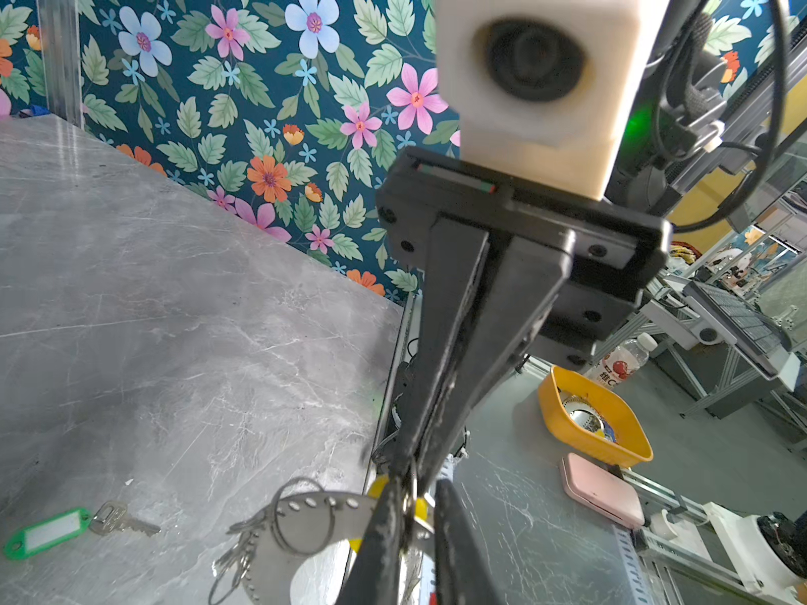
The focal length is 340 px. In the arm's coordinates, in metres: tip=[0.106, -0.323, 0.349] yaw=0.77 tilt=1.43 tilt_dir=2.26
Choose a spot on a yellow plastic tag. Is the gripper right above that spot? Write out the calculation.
Yellow plastic tag: at (421, 508)
Spot straight below the gripper: below the picture
Gap right in the picture ≈ -0.005 m
Gap up in the picture ≈ -0.008 m (measured in the arm's xy plane; from this camera angle, the point appears above the landing spot)
Picture right, in the arm's axes = (cos(yaw), sin(yaw)) = (cos(0.77), sin(0.77)) = (0.718, 0.696)
Picture up, in the arm's axes = (-sin(yaw), cos(yaw)) = (-0.696, 0.718)
Move = gap right × picture right + gap up × picture up = -0.005 × (0.718, 0.696) + (-0.008) × (-0.696, 0.718) = (0.002, -0.009) m
New position = tip + move = (0.106, -0.323) + (0.002, -0.009) = (0.108, -0.332) m
Distance to move = √(0.002² + (-0.009)²) = 0.009 m
Lined up (within 0.02 m)? 0.009 < 0.02, so yes
